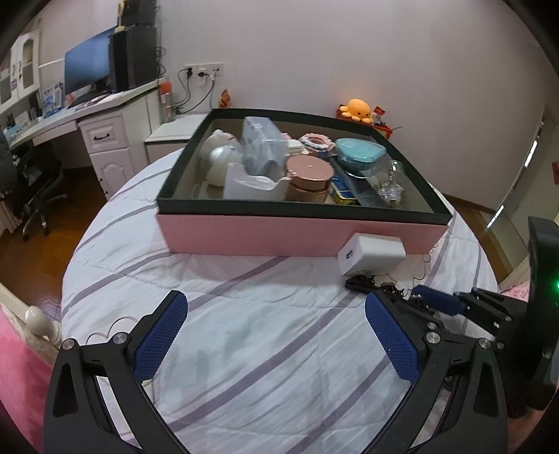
How far from the camera would you say the white charger at (372, 253) is? Answer in m. Number only. 0.155
Checking: how far is the black jewelled hair clip at (367, 283) from my camera right now? Answer in m. Number only. 0.171
What's the additional depth of the teal-lidded container at (360, 154) compared with the rose-gold tin at (309, 176)? Answer in m. Number only. 0.061
